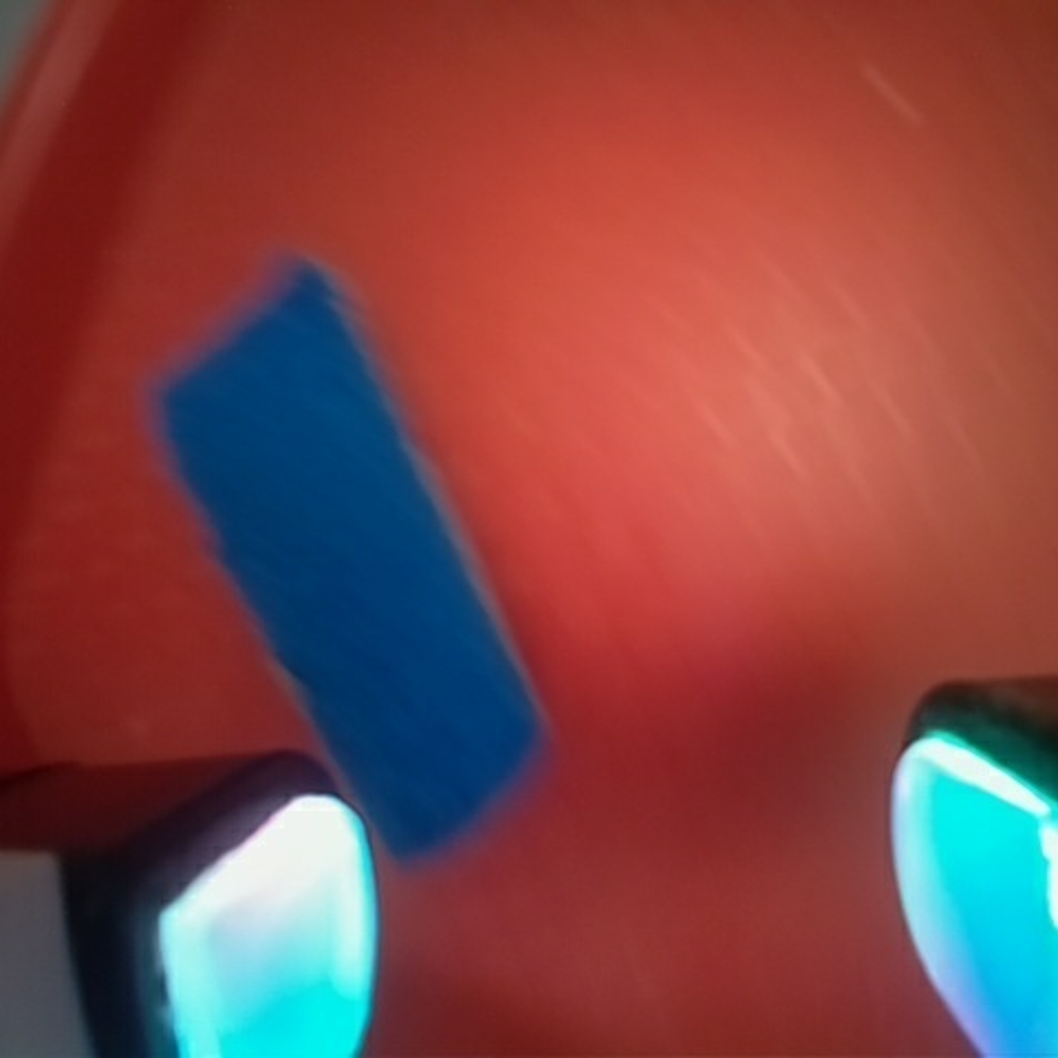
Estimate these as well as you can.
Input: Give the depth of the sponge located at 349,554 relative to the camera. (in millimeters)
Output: 109 mm
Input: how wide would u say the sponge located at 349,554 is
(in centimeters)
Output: 3.3 cm
